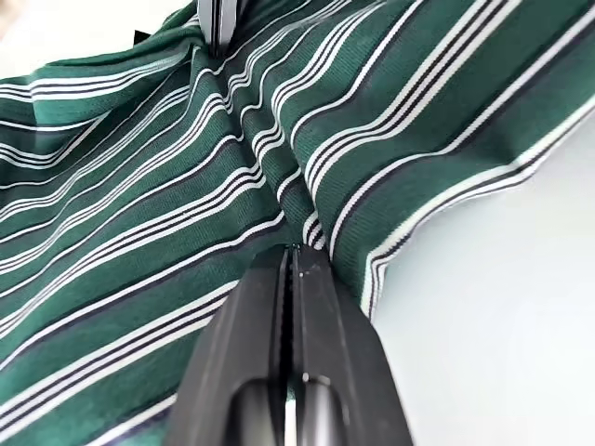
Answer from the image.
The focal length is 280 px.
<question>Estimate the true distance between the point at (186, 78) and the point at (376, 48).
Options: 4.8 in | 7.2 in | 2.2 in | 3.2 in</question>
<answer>4.8 in</answer>
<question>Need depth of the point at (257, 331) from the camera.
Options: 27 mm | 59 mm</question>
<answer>59 mm</answer>
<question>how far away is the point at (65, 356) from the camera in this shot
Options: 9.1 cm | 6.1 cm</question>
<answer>9.1 cm</answer>
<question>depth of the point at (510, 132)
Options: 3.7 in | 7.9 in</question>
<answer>3.7 in</answer>
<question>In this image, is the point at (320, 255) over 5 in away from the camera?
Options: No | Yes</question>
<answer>No</answer>
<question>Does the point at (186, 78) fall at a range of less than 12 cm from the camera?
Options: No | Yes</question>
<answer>No</answer>
